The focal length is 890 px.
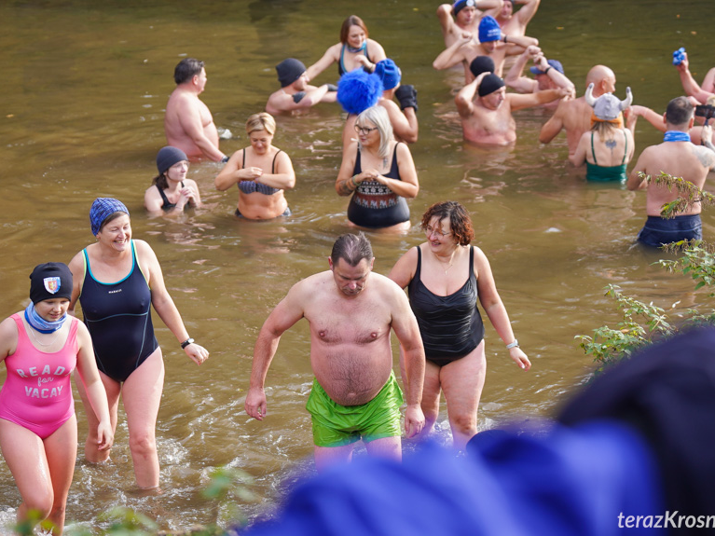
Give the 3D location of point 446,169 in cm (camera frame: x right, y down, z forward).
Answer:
(127, -142, 1271)

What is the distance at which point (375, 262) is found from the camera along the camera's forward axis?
954cm

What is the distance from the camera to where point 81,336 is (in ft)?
18.2

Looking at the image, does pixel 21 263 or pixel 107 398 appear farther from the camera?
pixel 21 263

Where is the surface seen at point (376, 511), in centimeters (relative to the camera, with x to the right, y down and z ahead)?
(1, 18, 65)

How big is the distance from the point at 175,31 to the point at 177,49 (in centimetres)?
198

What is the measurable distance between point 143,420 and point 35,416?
813 millimetres

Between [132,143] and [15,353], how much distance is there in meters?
8.96

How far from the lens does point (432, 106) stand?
51.8 ft

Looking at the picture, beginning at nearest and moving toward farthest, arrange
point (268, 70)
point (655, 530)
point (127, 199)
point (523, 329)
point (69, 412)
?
1. point (655, 530)
2. point (69, 412)
3. point (523, 329)
4. point (127, 199)
5. point (268, 70)

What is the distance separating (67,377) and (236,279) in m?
3.98

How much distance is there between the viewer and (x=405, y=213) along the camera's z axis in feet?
32.8

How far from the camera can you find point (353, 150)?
9422mm

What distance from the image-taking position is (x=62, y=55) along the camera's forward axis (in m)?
19.0

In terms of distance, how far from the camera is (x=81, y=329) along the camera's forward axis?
5.54 m

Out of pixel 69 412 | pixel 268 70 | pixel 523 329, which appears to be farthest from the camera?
pixel 268 70

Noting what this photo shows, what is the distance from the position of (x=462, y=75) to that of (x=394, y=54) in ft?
6.56

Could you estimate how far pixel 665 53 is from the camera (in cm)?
1847

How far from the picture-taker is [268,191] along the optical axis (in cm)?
1047

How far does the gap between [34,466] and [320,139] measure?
9376 mm

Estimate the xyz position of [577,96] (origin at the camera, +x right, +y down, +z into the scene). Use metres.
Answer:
(3.89, -3.03, 15.68)

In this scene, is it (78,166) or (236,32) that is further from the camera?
(236,32)

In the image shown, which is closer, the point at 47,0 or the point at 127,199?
the point at 127,199
